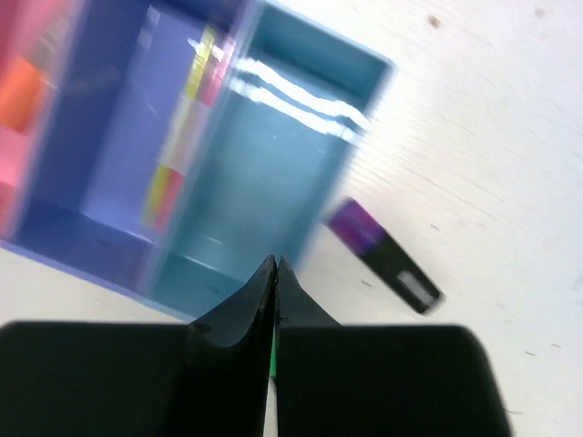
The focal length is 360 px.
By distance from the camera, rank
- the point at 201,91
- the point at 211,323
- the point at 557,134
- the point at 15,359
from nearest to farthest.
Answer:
the point at 15,359 → the point at 211,323 → the point at 201,91 → the point at 557,134

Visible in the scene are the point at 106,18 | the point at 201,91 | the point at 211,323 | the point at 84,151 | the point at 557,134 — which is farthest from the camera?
the point at 557,134

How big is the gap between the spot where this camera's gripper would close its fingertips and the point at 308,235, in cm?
8.6

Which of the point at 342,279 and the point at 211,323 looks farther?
the point at 342,279

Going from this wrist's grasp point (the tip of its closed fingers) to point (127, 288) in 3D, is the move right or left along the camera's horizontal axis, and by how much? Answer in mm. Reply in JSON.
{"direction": "left", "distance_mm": 81}

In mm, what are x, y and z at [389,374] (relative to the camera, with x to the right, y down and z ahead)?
(9, 13, 31)

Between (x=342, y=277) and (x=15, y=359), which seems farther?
(x=342, y=277)

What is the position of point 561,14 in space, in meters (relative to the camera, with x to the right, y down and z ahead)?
(0.184, -0.143, 0.242)

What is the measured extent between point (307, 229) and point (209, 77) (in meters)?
0.120

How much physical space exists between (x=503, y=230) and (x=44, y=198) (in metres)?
0.306

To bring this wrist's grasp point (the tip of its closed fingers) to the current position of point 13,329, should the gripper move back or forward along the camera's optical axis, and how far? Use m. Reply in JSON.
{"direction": "back", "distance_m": 0.116}

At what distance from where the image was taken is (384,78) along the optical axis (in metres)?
0.185

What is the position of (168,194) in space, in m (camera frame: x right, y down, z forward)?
(-0.087, -0.021, 0.250)

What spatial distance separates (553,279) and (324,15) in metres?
0.262

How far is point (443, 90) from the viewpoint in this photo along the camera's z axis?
24.8cm

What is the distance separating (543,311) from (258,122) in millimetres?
268

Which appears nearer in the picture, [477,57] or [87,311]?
[477,57]

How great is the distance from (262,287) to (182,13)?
206mm

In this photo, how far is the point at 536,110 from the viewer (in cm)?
25.3

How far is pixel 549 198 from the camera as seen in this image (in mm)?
265

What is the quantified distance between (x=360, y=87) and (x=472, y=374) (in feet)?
0.740

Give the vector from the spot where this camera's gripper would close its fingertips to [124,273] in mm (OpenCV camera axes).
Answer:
(-89, 12, 52)

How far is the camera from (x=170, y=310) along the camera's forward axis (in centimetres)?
19.0

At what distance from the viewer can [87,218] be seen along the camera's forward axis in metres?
0.246

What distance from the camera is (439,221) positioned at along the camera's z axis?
0.871 ft

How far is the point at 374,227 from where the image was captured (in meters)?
0.249

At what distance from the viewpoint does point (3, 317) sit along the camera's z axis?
265 millimetres
